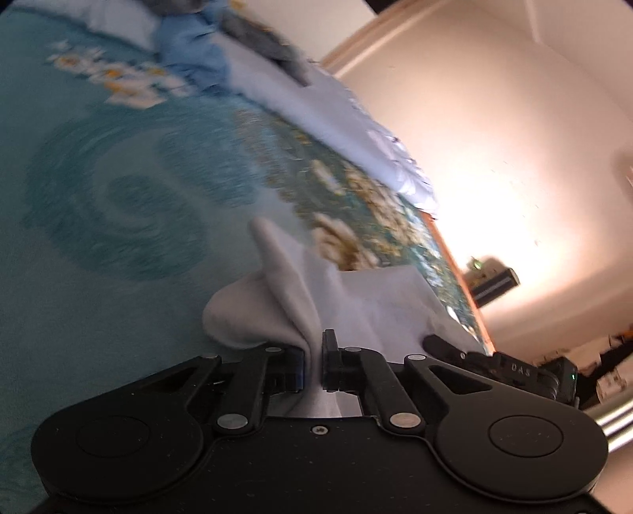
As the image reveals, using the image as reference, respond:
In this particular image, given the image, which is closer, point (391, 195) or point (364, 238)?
point (364, 238)

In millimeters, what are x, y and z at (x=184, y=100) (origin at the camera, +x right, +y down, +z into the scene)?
(-170, -204, 297)

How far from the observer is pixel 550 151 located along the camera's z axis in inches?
62.28

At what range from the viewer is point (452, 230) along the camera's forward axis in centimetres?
206.1

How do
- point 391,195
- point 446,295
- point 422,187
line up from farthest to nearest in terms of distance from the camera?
point 422,187
point 391,195
point 446,295

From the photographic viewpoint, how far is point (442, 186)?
215.5cm

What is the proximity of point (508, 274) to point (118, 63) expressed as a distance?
1.952 m

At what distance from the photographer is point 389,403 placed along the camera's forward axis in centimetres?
6.7

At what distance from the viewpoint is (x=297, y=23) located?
136.5 cm

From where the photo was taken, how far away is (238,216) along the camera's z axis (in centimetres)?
26.2

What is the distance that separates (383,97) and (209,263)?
3.053 m

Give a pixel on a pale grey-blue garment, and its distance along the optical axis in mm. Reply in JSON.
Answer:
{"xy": [300, 300], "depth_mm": 136}

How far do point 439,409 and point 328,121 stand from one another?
0.599 metres

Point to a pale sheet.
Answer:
[336,111]

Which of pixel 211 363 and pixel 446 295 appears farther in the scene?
pixel 446 295

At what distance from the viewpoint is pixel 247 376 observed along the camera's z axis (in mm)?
81

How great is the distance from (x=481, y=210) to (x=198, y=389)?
2.262 meters

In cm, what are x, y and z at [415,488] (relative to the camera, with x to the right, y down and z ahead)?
(1.7, 4.0, 4.0)

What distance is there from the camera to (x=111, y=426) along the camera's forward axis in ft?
0.155

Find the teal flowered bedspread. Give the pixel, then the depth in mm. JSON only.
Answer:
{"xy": [119, 245], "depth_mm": 154}
